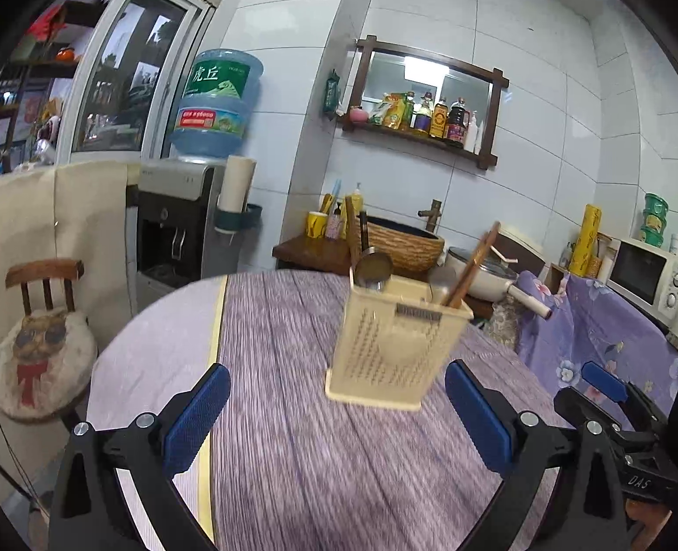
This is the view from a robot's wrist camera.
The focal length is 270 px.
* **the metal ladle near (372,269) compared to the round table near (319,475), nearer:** round table
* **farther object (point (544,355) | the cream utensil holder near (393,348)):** point (544,355)
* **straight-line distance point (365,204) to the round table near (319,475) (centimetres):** 118.1
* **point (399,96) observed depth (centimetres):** 100.3
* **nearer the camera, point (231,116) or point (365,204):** point (231,116)
